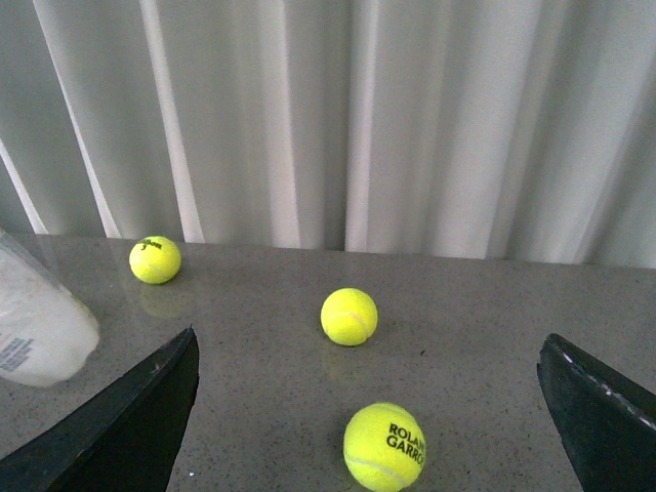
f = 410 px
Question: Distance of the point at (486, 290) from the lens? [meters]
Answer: around 0.606 m

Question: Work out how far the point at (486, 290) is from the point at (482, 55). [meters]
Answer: around 0.325 m

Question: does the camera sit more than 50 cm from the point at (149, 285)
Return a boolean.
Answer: true

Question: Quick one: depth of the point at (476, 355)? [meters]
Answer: around 0.487 m

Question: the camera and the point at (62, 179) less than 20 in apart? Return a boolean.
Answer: false

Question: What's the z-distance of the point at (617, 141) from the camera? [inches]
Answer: around 22.0 in

